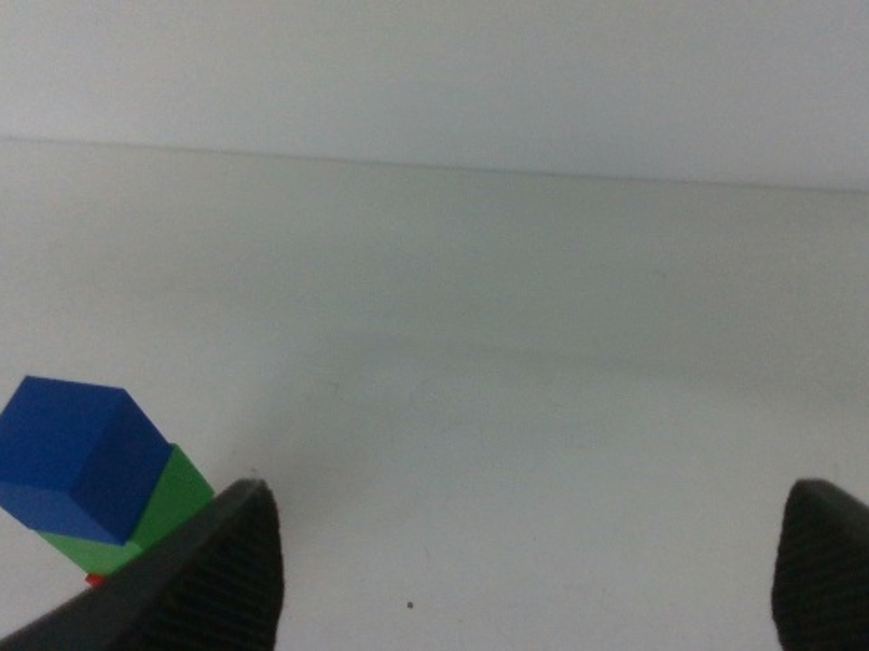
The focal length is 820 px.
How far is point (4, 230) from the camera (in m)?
0.63
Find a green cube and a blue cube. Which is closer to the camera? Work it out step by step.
Green cube: at (181, 494), depth ≈ 39.5 cm
Blue cube: at (73, 452), depth ≈ 33.4 cm
Depths: 33.4 < 39.5
Closer: blue cube
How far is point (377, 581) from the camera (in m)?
0.45
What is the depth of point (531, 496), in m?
0.47
